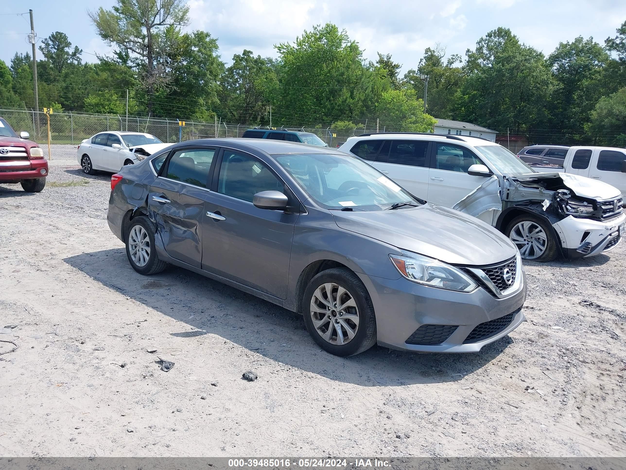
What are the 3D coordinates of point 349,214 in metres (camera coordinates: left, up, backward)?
(-0.32, 0.18, -4.40)

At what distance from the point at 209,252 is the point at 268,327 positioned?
99 cm

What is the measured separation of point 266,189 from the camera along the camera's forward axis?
4812 millimetres

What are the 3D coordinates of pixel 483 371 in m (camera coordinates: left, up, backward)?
(-1.36, -1.08, -4.09)

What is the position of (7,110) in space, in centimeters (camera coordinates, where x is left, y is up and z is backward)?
(1982, 806, -3322)

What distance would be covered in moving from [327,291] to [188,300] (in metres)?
1.92

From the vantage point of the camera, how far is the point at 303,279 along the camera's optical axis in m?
4.40

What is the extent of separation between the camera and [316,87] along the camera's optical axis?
172 feet

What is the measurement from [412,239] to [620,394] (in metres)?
1.86

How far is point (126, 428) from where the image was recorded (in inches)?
121

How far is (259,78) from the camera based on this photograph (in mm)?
72438

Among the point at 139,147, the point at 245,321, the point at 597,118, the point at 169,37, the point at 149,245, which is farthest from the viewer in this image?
the point at 169,37

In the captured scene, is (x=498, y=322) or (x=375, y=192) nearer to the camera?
(x=498, y=322)

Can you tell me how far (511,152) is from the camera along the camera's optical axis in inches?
369

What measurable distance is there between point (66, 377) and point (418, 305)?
2579mm

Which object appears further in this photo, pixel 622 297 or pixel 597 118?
pixel 597 118

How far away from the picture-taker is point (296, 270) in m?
4.40

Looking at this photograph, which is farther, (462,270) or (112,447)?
(462,270)

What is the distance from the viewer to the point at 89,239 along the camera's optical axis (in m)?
8.05

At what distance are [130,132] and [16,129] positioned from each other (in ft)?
67.3

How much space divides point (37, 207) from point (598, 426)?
1083 centimetres

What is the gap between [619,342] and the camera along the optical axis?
472cm

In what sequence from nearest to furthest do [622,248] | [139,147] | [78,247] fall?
[78,247]
[622,248]
[139,147]
